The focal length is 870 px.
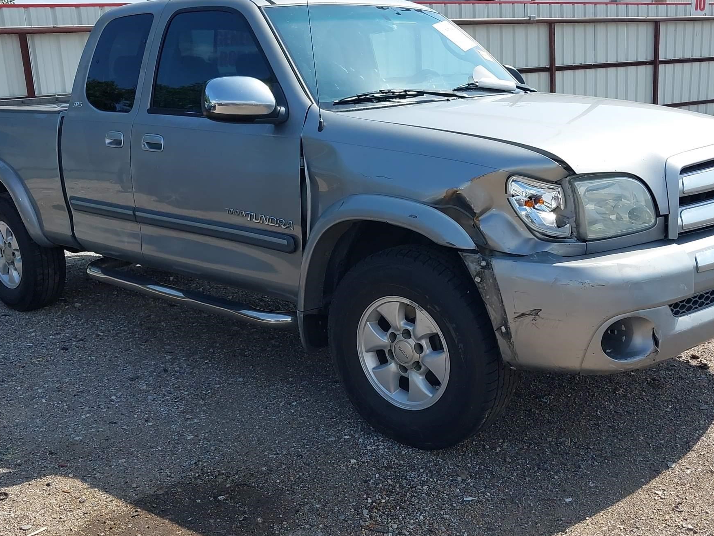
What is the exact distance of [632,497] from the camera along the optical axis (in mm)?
3443

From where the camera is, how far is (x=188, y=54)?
477 cm

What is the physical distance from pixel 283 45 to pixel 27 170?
2.41 metres

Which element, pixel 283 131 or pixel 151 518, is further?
pixel 283 131

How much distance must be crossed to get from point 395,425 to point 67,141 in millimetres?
2918

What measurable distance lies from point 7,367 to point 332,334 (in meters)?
2.37

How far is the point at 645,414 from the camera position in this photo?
4.15m

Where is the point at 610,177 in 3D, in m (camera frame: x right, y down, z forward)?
(0.98, -0.35, 3.36)

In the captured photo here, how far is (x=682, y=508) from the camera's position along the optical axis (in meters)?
3.34

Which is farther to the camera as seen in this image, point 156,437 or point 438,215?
point 156,437

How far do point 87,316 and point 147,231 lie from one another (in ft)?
4.97

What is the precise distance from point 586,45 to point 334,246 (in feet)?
50.9

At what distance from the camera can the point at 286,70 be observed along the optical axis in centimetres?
420

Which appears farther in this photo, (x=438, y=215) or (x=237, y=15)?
(x=237, y=15)

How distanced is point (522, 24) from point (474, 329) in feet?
47.8

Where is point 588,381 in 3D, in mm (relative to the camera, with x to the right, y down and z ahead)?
(1217, 597, 4569)

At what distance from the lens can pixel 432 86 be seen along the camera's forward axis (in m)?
4.50

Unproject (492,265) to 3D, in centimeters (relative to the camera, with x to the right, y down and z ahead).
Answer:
(52, -1, 333)

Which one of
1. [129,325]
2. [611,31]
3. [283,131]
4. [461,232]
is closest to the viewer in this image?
[461,232]

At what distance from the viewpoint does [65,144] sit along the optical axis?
5.41 metres

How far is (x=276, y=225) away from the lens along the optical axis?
4.19m

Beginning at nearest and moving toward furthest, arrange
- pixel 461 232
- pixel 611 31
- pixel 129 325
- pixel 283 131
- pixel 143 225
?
pixel 461 232 < pixel 283 131 < pixel 143 225 < pixel 129 325 < pixel 611 31

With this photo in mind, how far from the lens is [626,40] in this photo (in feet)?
61.9
